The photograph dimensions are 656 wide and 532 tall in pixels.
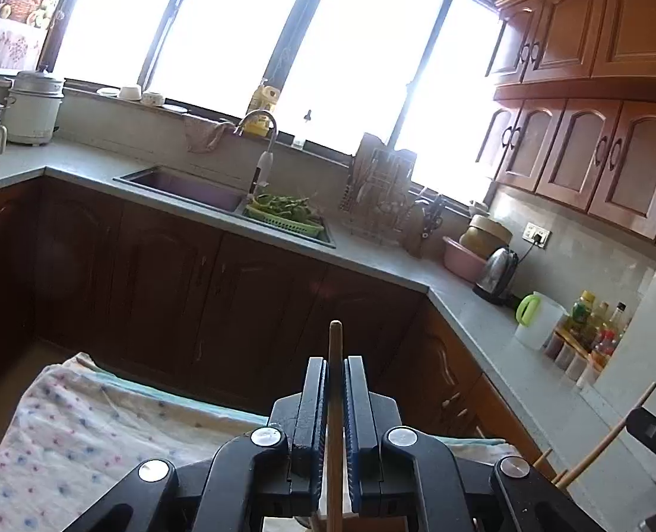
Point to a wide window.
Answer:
[253, 27]

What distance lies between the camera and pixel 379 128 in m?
1.759

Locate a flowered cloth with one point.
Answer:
[69,440]

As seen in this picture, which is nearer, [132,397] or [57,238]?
[132,397]

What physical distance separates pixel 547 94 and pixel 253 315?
141.8cm

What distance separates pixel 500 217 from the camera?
1813mm

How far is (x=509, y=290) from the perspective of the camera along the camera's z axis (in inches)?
59.09

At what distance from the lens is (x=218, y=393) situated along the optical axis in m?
1.337

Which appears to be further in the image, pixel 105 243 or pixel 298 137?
pixel 298 137

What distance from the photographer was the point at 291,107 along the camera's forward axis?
5.463 feet

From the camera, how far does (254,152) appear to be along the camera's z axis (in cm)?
153.3

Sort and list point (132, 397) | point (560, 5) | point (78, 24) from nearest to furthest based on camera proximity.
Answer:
point (132, 397), point (560, 5), point (78, 24)

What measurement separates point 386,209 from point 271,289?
24.15 inches

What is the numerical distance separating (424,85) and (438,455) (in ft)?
6.476

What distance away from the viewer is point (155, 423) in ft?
1.276

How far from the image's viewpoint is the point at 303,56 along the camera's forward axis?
160.7cm

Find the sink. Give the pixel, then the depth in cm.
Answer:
(189, 183), 144.6 cm

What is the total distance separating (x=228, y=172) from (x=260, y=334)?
29.36 inches

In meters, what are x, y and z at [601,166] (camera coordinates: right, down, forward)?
(0.847, -0.315, 0.874)

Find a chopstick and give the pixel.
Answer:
(335, 358)

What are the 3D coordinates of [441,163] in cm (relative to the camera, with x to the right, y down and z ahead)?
(60.7, -55.1, 184.4)
